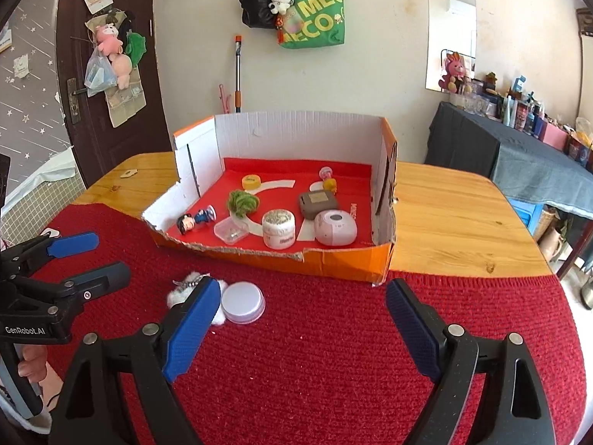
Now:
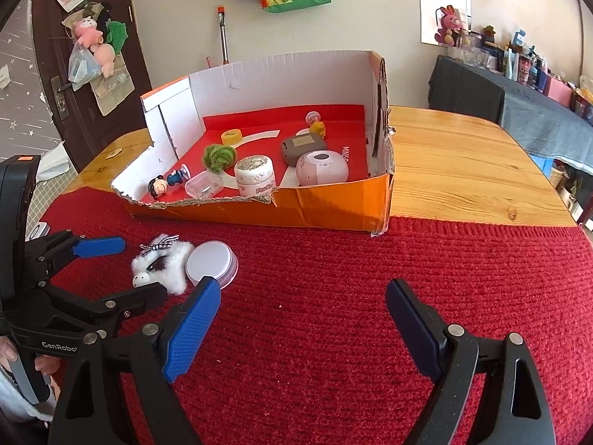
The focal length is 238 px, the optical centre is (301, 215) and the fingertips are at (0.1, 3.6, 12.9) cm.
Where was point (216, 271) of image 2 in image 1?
[248, 309]
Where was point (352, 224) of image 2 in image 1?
[358, 276]
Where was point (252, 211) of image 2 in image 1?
[282, 262]
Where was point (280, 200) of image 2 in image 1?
[307, 259]
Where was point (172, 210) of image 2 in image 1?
[210, 252]
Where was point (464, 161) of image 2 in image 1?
[454, 219]
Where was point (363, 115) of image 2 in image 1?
[370, 173]
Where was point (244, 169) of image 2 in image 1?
[272, 223]
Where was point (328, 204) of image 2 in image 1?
[343, 263]
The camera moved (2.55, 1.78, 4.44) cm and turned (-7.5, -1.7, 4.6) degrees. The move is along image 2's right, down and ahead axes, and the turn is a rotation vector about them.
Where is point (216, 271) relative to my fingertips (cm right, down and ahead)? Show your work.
In image 1: (248, 309)
Lens distortion: small
Without the rotation = (248, 309) rotated by (7.5, 1.7, -4.6) degrees = (264, 278)
Disparity in x = 264 - 216 = 48 px
Pixels from centre = 264 - 301 = -37 px
Depth = (focal length * move right - pixels from centre * move ahead) / disparity = (238 * 2.55 - (-37) * 4.44) / 48 = (606.9 - (-164.28)) / 48 = 771.18 / 48 = 16.1 cm
Right of the camera ≈ -6.2 cm
Down from the camera ≈ 4.1 cm
From the fingertips = (right, down, depth) - fingertips = (-6.2, 4.1, 16.1) - (0.1, 3.6, 12.9) = (-6.3, 0.5, 3.2) cm
Between the fingers? no
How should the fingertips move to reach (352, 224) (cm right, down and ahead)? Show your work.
In image 1: (358, 276)
Lens distortion: too large to triangulate
Estimated depth ≈ 17.0 cm
Right of the camera = (x - centre x) * depth / focal length = (352 - 301) * 17.0 / 238 = 3.6 cm
Down from the camera = (y - centre y) * depth / focal length = (224 - 215) * 17.0 / 238 = 0.6 cm
From the fingertips = (right, down, depth) - fingertips = (3.6, 0.6, 17.0) - (0.1, 3.6, 12.9) = (3.5, -3.0, 4.1) cm
Between the fingers? no
